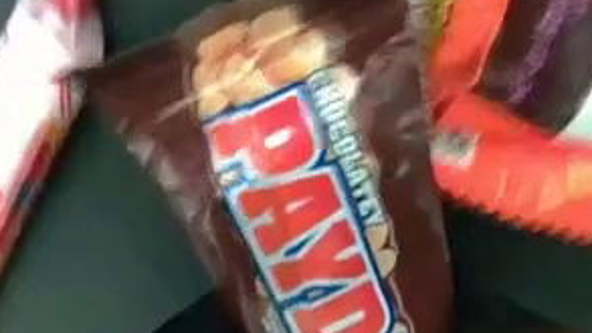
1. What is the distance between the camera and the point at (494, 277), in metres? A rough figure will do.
approximately 0.10 metres
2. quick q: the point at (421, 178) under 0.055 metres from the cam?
no
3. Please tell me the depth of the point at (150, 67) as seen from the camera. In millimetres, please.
approximately 72 millimetres
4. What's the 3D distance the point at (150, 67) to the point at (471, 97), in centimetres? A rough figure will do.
approximately 4 centimetres
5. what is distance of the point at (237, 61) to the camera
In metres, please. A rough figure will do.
approximately 0.07 metres
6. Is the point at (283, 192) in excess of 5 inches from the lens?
no
